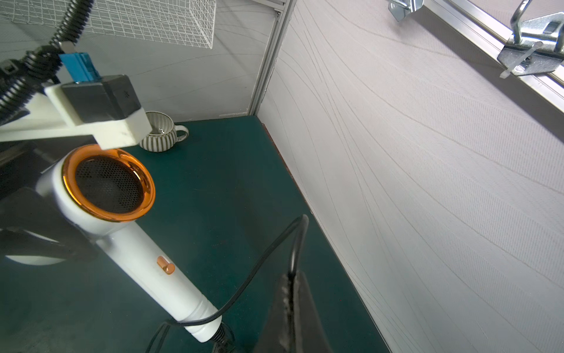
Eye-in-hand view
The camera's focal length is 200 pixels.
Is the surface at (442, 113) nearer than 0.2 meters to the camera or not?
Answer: no
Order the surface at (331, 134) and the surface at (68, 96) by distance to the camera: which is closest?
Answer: surface at (68, 96)
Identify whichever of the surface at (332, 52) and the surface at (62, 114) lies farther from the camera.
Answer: surface at (332, 52)
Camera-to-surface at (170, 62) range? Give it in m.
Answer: 0.562
